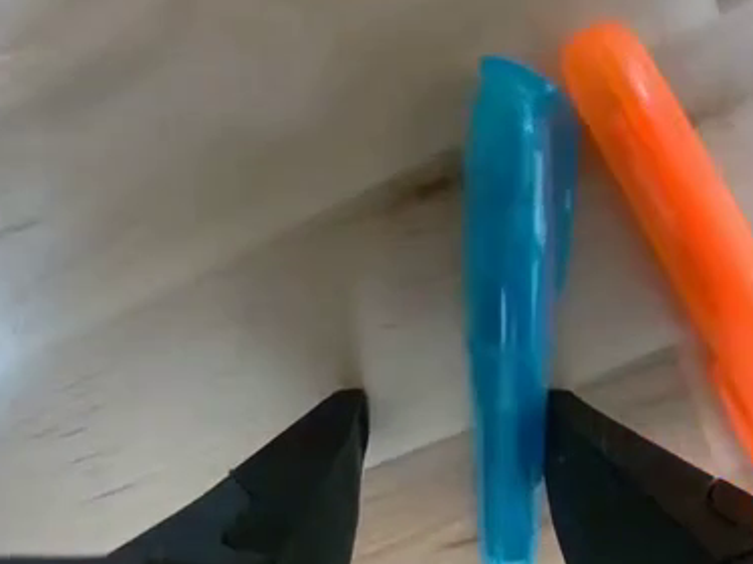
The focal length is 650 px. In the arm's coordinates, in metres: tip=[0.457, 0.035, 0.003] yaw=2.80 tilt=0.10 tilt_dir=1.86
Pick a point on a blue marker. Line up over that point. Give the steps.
Blue marker: pixel (520, 162)
Going straight down, the gripper lands at: (462, 429)
Error right in the picture ≈ 0.003 m
Error up in the picture ≈ 0.047 m
Picture right, in the arm's axes = (cos(yaw), sin(yaw)) = (cos(2.80), sin(2.80)) = (-0.942, 0.335)
Picture up, in the arm's axes = (-sin(yaw), cos(yaw)) = (-0.335, -0.942)
Move = error right · picture right + error up · picture up = 0.003 · (-0.942, 0.335) + 0.047 · (-0.335, -0.942) = (-0.019, -0.043) m
Target = tip + move = (0.457, 0.035) + (-0.019, -0.043) = (0.438, -0.008) m
Distance to move = √((-0.019)² + (-0.043)²) = 0.047 m
Already lined up (within 0.02 m)? 0.047 ≥ 0.02, so no
